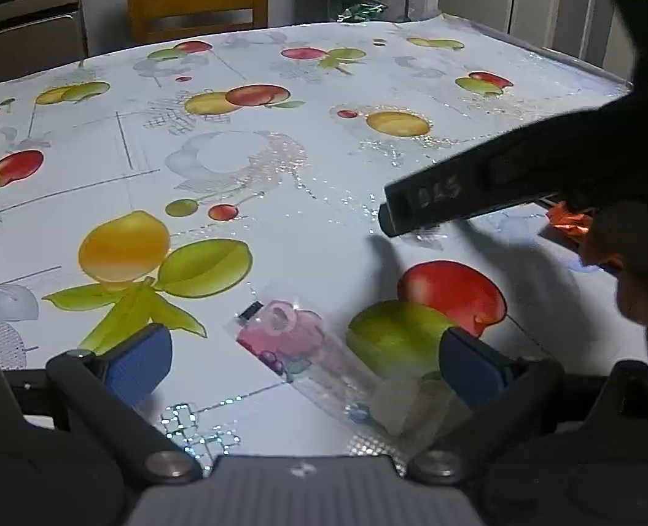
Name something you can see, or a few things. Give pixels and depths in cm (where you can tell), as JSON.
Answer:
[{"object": "fruit-pattern tablecloth", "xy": [231, 154], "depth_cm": 31.7}, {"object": "clear pink fruit-print snack packet", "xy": [293, 345]}, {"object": "orange-foil candy", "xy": [567, 222]}]

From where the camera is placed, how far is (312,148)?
0.326 metres

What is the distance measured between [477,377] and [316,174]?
207mm

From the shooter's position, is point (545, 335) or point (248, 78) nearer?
point (545, 335)

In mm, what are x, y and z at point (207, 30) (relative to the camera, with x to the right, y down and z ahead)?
(-342, -683, 1192)

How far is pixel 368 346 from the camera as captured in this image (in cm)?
19.2

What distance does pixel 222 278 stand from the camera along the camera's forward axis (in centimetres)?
22.0

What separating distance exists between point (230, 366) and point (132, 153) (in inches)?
8.29

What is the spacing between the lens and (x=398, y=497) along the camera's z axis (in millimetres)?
57

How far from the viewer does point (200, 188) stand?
28.0cm

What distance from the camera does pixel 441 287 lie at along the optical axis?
0.221 meters

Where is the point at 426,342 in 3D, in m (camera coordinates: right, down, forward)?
(0.045, 0.035, 0.195)

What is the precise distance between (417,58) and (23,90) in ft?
1.631

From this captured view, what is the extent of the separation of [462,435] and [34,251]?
0.804ft

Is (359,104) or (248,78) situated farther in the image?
(248,78)

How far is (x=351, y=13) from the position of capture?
4.455 ft

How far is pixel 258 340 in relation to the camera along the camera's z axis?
0.192m

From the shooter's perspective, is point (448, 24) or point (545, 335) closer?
point (545, 335)
